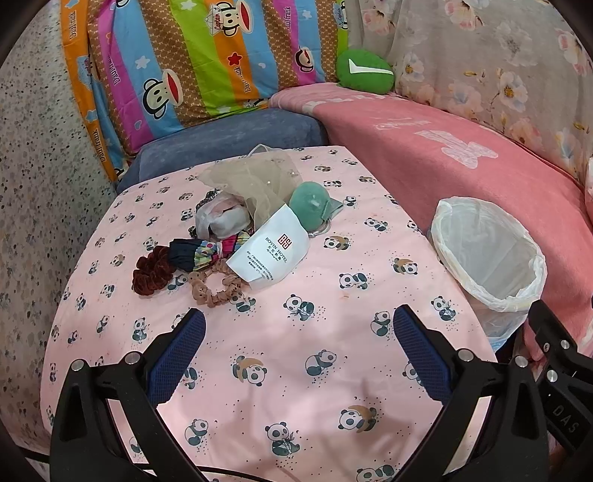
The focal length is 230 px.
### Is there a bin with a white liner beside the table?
Yes, a bin lined with a white bag stands to the right of the table.

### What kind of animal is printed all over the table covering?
Pandas

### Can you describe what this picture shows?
A black two-fingered gripper reaches over a table with a pink printed cover, where scrunchies, a white paper item and other small things are piled, with a sofa and a lined bin nearby.

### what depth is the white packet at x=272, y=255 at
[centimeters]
27.6 centimeters

